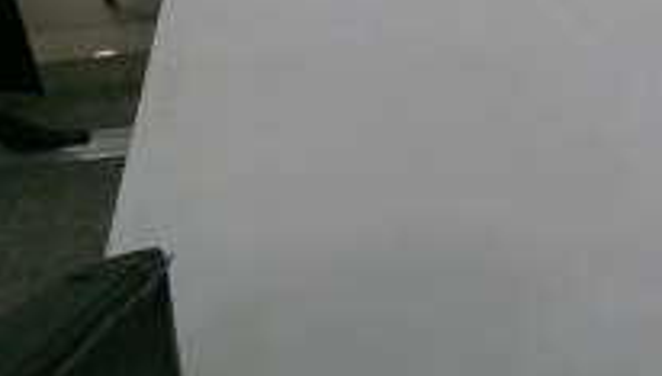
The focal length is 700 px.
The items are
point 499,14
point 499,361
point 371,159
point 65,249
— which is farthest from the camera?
point 65,249

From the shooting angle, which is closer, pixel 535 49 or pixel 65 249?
pixel 535 49

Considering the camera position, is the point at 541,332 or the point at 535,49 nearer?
the point at 541,332

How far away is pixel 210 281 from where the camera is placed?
181mm

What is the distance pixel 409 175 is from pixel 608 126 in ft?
0.232

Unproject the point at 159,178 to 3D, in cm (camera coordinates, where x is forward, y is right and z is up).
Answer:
(21.2, -4.8, 0.2)

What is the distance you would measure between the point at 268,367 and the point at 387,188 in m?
0.067

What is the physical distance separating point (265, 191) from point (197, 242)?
2.5cm

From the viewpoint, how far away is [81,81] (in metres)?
1.204

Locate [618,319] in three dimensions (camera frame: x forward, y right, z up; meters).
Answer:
(0.163, 0.071, -0.033)

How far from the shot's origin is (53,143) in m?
1.069

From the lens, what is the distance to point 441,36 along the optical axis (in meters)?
0.266

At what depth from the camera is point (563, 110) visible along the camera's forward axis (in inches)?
8.95

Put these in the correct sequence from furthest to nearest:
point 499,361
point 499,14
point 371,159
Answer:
point 499,14
point 371,159
point 499,361

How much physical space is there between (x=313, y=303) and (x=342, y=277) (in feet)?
0.035

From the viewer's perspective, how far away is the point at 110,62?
124.4 centimetres

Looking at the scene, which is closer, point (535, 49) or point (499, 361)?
point (499, 361)

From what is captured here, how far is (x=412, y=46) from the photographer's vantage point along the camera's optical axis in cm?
26.2

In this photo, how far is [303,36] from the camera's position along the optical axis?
0.883ft

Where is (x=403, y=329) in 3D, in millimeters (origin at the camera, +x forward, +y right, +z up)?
(166, 18, -34)

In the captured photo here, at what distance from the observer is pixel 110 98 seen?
1.165 metres

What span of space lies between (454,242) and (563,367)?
46 mm

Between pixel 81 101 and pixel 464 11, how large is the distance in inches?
38.78
